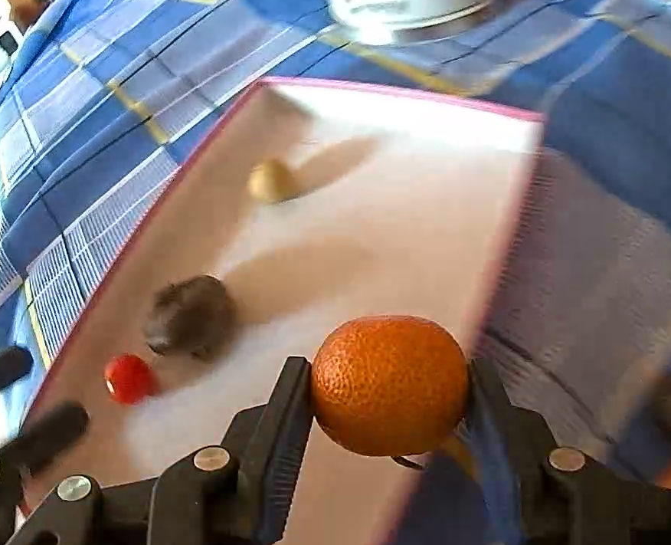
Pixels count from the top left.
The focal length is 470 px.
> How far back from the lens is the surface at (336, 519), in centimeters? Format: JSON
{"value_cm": 17.4}
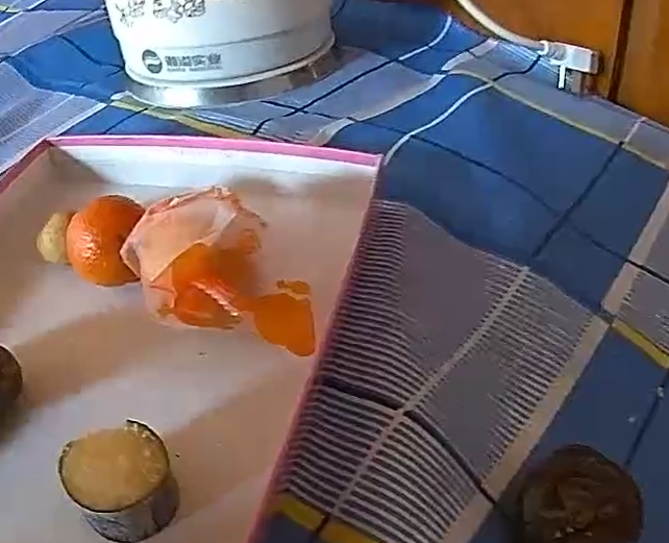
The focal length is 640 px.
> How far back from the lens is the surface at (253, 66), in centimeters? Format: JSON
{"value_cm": 39.6}
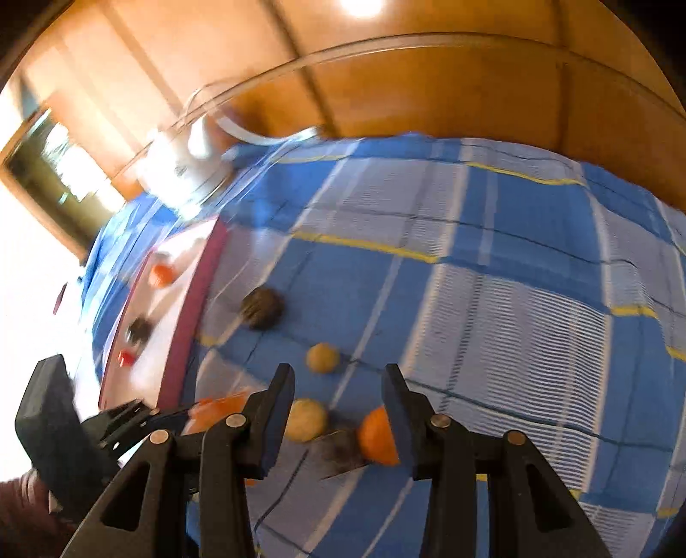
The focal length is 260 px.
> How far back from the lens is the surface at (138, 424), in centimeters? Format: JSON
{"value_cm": 15.6}
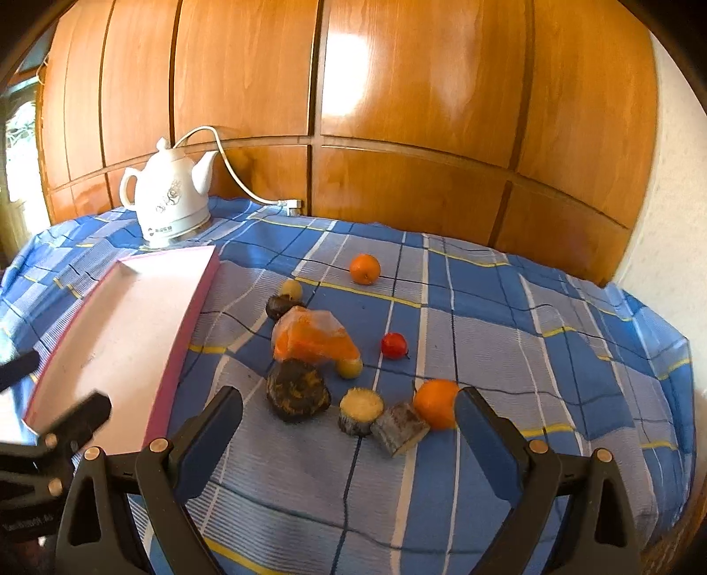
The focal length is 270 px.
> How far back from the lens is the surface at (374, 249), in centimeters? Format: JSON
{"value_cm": 42.9}
